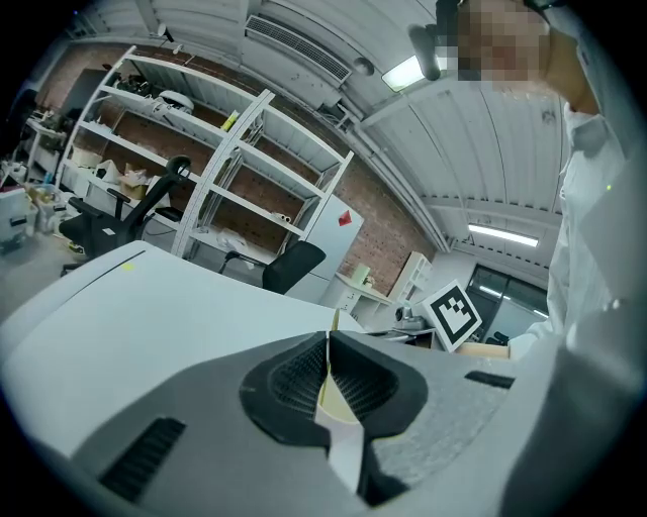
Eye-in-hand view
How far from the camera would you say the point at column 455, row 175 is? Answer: 173.8 cm.
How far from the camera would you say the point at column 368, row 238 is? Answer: 267.2 cm.
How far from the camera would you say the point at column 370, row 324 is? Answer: 275.2 cm.
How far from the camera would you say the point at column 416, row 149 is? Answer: 180.5 cm.
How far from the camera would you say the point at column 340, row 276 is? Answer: 229.1 cm.
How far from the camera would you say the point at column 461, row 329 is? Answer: 12.5 cm.
